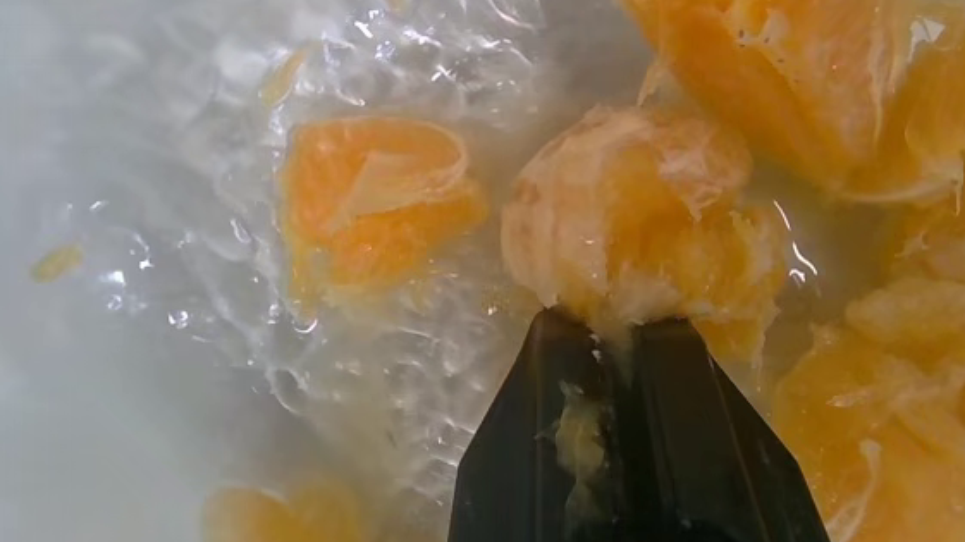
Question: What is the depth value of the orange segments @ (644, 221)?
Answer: 8.2cm or so.

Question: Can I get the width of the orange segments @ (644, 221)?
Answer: About 3.9cm.

